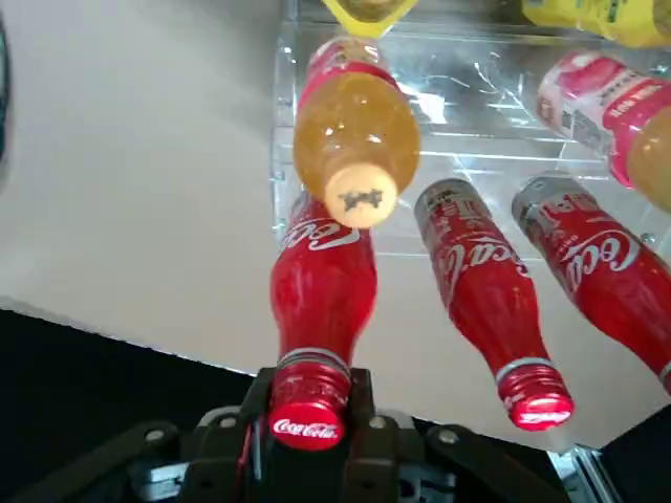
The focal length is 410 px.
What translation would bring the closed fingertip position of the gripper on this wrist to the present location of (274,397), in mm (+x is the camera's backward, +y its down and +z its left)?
(29, -7, 12)

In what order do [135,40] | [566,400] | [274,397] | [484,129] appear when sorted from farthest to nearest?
[484,129] > [135,40] > [566,400] > [274,397]

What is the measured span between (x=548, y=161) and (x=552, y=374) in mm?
185

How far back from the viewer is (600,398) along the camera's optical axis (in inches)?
28.80

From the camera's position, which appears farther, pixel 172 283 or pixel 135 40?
pixel 172 283

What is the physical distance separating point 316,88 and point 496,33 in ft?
0.901

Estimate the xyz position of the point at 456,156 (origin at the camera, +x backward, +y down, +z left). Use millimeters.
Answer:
(-300, -74, -88)

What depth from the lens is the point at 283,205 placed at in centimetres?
30.1

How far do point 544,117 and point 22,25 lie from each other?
1.597ft

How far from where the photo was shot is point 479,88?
417mm

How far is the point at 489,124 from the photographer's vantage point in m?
0.438

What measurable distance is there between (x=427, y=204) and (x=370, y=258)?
0.445 feet

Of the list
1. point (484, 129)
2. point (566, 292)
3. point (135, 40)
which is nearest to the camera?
point (566, 292)

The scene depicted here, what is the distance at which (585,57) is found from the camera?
30.6cm

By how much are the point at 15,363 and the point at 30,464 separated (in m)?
0.148

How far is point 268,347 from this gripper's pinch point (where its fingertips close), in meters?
0.512

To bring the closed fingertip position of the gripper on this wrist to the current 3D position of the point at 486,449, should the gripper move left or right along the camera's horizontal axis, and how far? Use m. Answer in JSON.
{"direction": "right", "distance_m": 0.044}

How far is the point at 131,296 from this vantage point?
1.917ft

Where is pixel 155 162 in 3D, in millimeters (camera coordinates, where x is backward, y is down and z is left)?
(-465, -109, 209)

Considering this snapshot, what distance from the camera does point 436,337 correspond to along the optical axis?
63.8cm

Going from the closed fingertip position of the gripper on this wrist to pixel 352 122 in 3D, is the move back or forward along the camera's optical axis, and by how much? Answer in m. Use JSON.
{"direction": "forward", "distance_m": 0.022}

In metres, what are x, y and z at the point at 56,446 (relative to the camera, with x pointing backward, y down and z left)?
(-0.520, 0.245, 0.363)

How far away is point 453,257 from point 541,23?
262 millimetres

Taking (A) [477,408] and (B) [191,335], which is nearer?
(B) [191,335]

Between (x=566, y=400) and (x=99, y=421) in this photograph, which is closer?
(x=566, y=400)

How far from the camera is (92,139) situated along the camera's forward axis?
1.474ft

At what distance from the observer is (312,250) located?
0.167 meters
